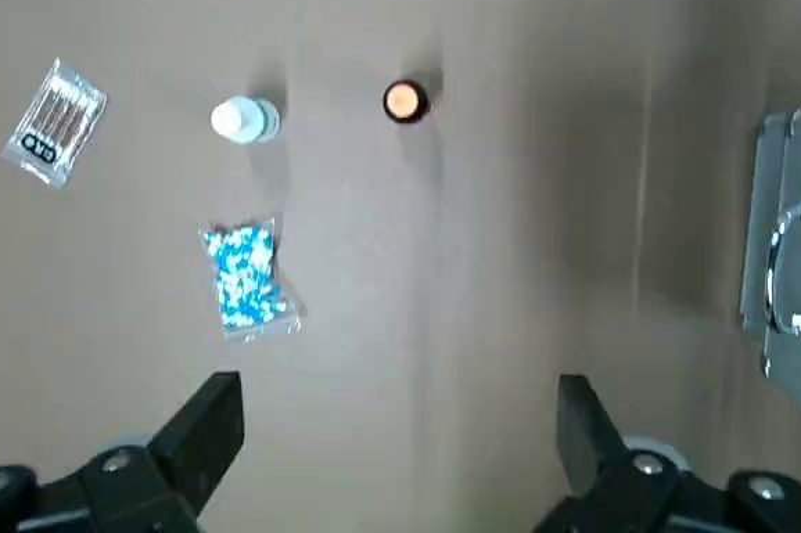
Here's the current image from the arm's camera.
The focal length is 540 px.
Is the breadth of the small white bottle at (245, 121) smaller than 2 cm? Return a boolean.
false
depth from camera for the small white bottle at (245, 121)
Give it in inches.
20.7 in
